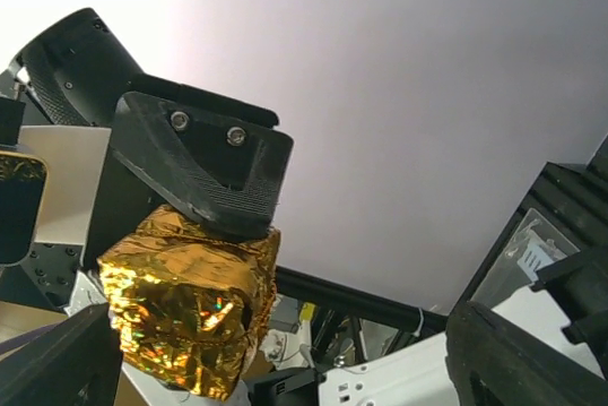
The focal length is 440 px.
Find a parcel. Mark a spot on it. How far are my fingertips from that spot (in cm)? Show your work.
Where the fingertips would meet: at (284, 326), depth ≈ 9.6 cm
Parcel: at (191, 312), depth ≈ 8.5 cm
Forward = object depth - fingertip depth = 8.5 - 9.6 = -1.1 cm
Right of the fingertips ≈ -1.8 cm
Down from the fingertips ≈ -0.6 cm
Straight-line distance = √(forward² + right² + down²) = √((-1.1)² + (-1.8)² + (-0.6)²) = 2.2 cm
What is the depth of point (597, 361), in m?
0.280
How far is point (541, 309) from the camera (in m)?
0.304
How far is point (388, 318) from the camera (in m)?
0.677
